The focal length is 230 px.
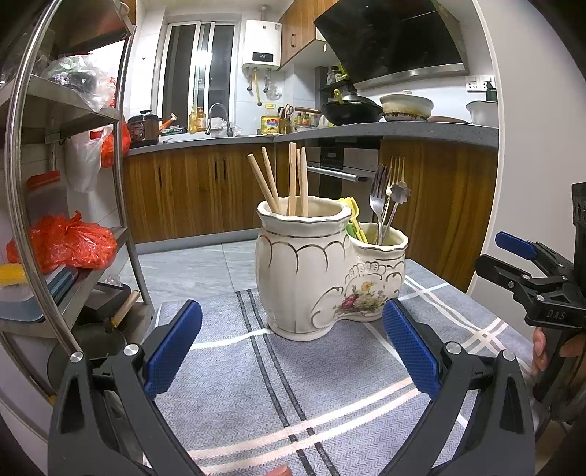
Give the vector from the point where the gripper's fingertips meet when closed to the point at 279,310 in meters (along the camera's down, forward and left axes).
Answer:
(0.029, 0.068, 0.010)

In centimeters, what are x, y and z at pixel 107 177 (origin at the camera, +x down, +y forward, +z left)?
(-41.4, 107.0, 120.3)

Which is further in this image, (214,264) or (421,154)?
(214,264)

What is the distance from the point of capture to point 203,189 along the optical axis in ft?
4.79

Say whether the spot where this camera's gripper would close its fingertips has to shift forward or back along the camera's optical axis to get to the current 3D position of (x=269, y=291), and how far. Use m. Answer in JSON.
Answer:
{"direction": "forward", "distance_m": 0.065}

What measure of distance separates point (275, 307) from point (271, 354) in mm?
51

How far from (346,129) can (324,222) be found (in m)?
0.70

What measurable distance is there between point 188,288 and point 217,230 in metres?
0.60

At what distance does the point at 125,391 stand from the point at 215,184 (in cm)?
157.7

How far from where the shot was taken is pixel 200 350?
19.5cm

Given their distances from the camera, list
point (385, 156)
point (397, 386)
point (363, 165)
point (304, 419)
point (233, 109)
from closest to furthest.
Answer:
point (304, 419) → point (397, 386) → point (385, 156) → point (363, 165) → point (233, 109)

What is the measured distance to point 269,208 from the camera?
0.21 metres

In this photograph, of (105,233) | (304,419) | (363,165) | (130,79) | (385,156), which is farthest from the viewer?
(130,79)

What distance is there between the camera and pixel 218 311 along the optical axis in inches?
9.96

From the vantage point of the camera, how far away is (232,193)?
1554mm

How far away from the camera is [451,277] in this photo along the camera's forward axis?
452 mm

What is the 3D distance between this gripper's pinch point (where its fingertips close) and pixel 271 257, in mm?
60

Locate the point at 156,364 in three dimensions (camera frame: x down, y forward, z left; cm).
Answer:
(4.4, 6.1, 4.8)

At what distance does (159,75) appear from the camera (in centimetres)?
146.6

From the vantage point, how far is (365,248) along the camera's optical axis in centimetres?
21.0

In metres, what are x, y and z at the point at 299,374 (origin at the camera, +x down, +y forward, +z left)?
(0.122, 0.178, -0.008)

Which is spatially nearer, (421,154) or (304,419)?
(304,419)

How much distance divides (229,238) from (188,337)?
1.63m

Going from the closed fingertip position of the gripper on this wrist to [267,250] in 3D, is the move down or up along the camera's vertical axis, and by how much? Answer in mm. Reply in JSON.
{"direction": "up", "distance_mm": 26}

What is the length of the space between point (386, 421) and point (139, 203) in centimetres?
168.8

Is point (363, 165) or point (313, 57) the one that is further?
point (313, 57)

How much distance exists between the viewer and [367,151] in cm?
68.9
